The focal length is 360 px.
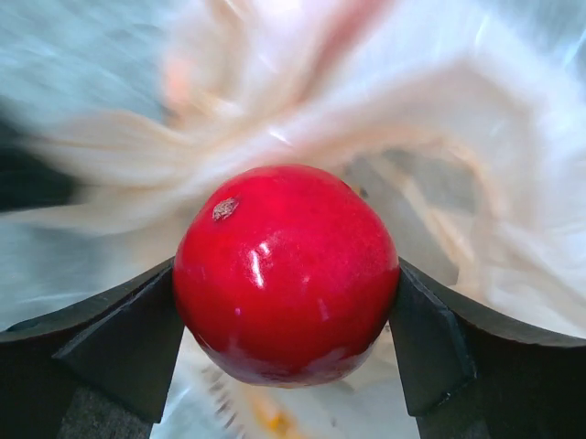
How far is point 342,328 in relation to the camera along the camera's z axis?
0.350ft

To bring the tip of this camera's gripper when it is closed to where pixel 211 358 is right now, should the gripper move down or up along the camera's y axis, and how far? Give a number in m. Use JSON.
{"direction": "down", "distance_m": 0.028}

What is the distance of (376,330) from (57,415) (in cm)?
8.8

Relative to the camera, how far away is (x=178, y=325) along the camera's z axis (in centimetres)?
12.9

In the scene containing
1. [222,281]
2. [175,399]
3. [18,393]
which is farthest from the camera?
[175,399]

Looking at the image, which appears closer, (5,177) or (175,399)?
(5,177)

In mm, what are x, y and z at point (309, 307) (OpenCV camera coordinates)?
(3, 26, 103)

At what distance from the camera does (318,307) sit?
4.06 inches

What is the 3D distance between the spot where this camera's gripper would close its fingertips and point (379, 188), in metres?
0.141

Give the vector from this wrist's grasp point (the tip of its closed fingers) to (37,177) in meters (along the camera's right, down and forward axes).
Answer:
(-0.110, -0.036, 0.007)

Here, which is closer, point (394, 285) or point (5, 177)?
point (394, 285)

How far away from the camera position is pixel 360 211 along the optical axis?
0.123 metres

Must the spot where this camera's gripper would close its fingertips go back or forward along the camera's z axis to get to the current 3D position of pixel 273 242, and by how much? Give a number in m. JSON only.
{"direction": "back", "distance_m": 0.044}

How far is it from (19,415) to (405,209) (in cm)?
24.4

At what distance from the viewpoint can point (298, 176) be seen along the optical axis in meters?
0.124

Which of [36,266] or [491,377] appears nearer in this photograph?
[491,377]

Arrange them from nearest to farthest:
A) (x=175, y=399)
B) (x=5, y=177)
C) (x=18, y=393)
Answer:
(x=18, y=393) → (x=5, y=177) → (x=175, y=399)

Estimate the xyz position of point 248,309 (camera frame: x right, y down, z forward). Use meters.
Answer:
(-0.015, 0.026, 0.102)

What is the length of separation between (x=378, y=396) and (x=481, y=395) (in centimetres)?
20.9

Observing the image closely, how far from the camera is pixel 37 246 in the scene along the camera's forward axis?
0.885 ft

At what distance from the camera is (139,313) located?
3.92 inches

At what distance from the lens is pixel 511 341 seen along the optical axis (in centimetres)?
6.1

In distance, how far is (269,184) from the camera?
0.119 meters

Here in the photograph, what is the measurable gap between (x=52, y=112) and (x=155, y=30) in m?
0.103

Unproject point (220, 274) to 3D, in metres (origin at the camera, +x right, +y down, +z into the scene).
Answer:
(-0.023, 0.017, 0.105)

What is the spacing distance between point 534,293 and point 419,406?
206mm

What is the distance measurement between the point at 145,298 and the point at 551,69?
32.5 centimetres
